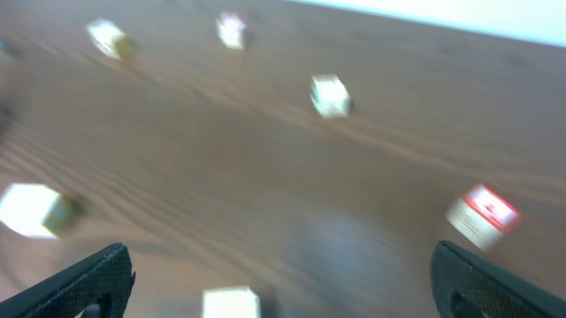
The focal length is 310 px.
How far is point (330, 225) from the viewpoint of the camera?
0.266m

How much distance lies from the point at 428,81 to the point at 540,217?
210 mm

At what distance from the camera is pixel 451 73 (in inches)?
16.69

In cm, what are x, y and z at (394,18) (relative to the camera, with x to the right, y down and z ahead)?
(19.6, -24.7, 53.9)

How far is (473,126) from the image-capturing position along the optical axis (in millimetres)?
352

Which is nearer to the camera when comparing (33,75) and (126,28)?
(33,75)

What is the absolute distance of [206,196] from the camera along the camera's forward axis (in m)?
0.283

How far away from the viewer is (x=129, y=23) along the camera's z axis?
513 millimetres

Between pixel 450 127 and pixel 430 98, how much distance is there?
0.180 ft

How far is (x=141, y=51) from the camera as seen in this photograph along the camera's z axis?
17.78 inches

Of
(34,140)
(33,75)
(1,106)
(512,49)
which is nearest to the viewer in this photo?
(34,140)

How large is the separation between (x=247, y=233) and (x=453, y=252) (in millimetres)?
194

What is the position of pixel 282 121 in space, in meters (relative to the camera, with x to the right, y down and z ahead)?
(-0.001, -0.044, 0.354)

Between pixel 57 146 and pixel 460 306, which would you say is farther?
pixel 57 146

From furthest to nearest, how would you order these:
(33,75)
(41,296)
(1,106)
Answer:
(33,75) > (1,106) > (41,296)

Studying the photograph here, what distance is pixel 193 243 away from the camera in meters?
0.252

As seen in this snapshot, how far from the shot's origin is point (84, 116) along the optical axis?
0.354 metres

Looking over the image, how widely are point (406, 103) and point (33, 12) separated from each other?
2.140ft

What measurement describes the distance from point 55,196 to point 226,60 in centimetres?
27.8

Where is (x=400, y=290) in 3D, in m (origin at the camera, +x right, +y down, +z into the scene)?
(0.087, 0.098, 0.230)

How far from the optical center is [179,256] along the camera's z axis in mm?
244

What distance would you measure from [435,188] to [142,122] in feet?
1.039

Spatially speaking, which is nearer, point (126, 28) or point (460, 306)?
point (460, 306)
